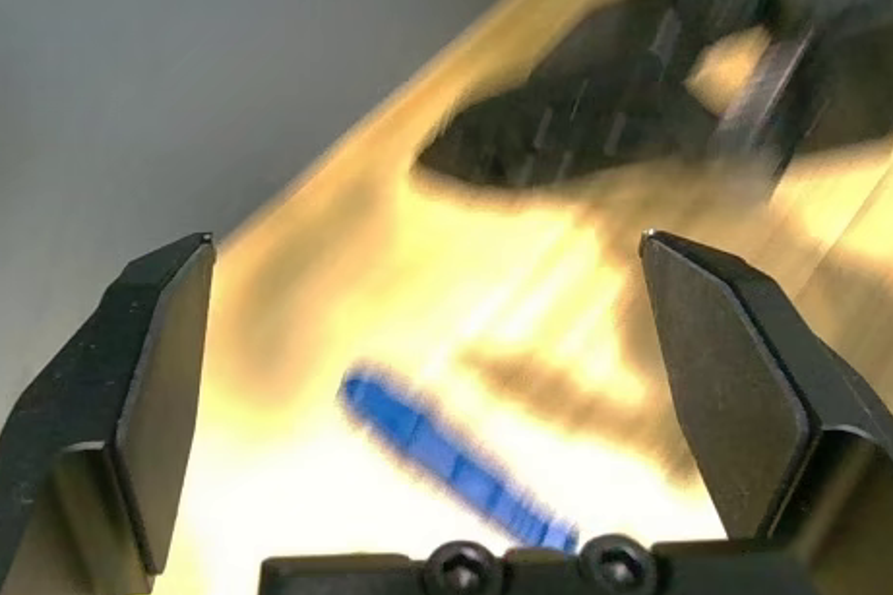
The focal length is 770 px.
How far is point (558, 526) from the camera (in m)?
0.223
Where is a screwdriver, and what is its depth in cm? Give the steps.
Pixel: (446, 460)
Opposite edges: (441, 485), (474, 446)
Span in the image = sqrt((474 - 441)**2 + (485 - 446)**2) = 51 px
Physical span ~ 1.6 cm
Distance from the camera = focal length * physical span / span in the image = 770 * 1.6 / 51 = 24.2 cm
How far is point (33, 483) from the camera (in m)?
0.074
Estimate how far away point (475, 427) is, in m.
0.247
